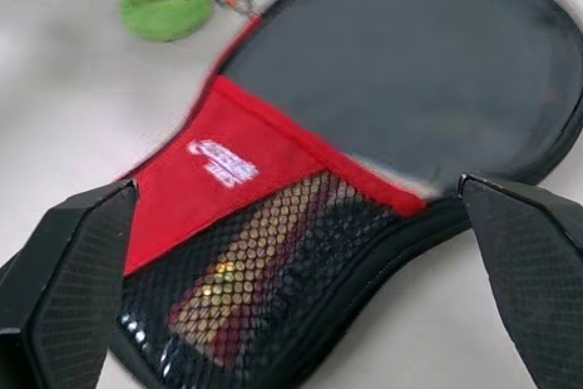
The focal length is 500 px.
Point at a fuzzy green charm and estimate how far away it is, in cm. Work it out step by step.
Pixel: (158, 16)
Edges: (120, 1), (213, 1)
Size in pixels = 213 − 120 = 93 px
True size ≈ 6.0 cm
Distance = focal length × true size / size in pixels = 500 × 6.0 / 93 = 32.3 cm
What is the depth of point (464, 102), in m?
0.240
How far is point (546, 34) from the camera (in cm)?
25.2
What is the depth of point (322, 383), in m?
0.182
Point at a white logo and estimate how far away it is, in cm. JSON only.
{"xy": [231, 170], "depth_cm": 23.1}
